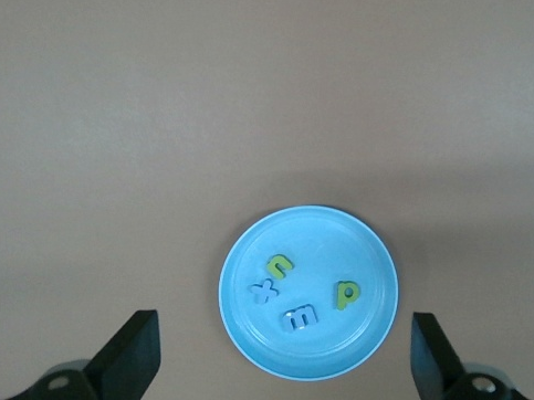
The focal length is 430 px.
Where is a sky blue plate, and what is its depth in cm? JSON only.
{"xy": [310, 291], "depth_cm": 49.7}
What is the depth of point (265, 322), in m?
0.50
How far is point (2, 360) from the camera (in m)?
0.49
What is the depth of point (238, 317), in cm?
48.7
